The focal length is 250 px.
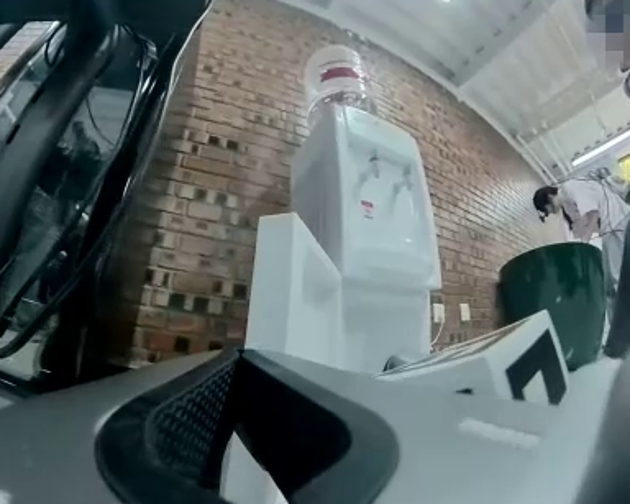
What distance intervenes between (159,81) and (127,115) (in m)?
0.113

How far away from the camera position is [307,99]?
80.8cm

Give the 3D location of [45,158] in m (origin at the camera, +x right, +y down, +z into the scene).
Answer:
(-0.235, -0.086, 0.126)

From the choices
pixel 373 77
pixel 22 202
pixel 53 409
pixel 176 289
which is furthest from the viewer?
pixel 373 77

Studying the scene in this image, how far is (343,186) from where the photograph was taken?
517mm

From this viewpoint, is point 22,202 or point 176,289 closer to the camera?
point 22,202

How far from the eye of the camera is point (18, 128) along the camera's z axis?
98mm

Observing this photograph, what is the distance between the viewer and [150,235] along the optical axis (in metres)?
0.524

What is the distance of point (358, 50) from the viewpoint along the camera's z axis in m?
1.539

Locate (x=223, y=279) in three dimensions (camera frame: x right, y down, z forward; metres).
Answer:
(-0.271, 0.088, 0.715)

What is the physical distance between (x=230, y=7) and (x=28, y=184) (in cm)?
172.8

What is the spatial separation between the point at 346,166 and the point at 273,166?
1.464ft

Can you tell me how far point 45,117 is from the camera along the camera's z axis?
4.64 inches

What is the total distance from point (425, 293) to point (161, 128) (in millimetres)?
641

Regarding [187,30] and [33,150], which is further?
[187,30]

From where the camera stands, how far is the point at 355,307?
45.7 centimetres

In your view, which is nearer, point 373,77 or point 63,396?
point 63,396

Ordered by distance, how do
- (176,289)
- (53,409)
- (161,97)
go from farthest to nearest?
(176,289) > (161,97) > (53,409)

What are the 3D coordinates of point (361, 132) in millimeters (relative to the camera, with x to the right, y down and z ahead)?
(126, -289, 591)

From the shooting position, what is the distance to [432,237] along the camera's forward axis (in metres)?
0.626

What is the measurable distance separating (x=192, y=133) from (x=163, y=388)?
92.4 centimetres

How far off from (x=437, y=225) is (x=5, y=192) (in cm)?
155.9

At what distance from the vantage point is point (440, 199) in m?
1.453
